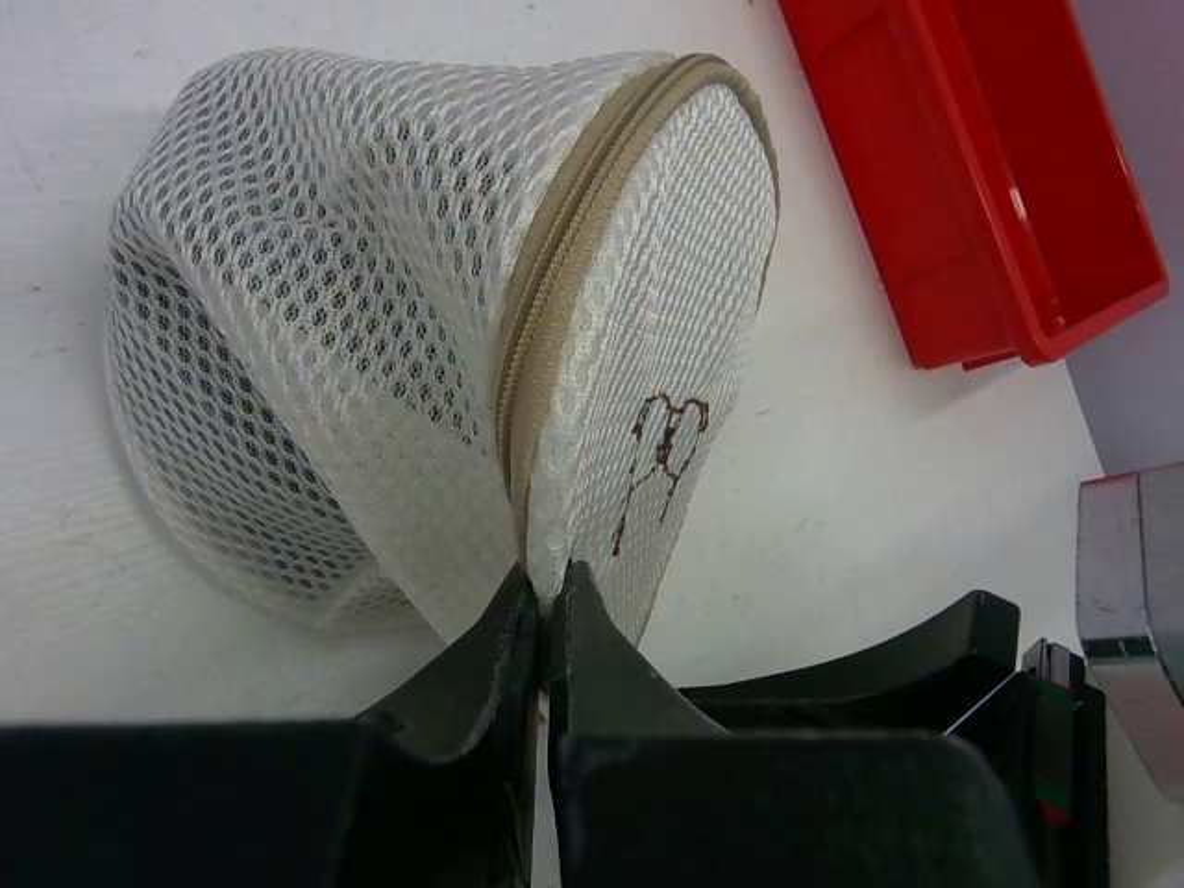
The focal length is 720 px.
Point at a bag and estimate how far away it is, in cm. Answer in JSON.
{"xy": [433, 306], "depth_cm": 13.4}
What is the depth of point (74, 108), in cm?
20.4
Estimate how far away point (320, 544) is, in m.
0.189
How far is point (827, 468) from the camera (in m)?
0.376
